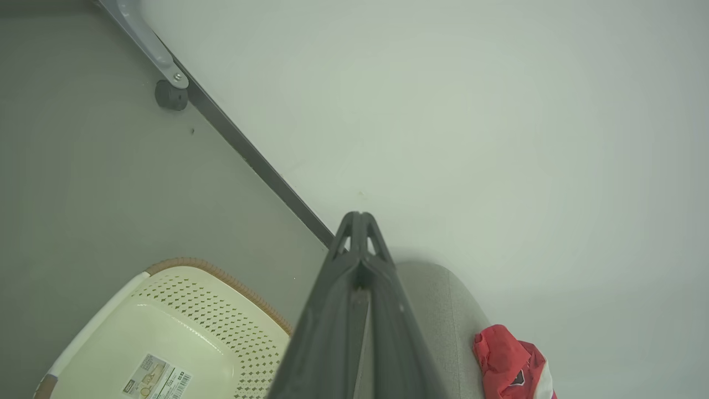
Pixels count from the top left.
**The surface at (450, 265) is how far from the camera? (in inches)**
30.6

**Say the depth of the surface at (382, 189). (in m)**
0.661

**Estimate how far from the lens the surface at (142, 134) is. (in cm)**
48.8

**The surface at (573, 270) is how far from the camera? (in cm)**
69.8

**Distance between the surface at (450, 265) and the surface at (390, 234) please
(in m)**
0.201

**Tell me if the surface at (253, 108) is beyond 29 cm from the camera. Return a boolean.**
True

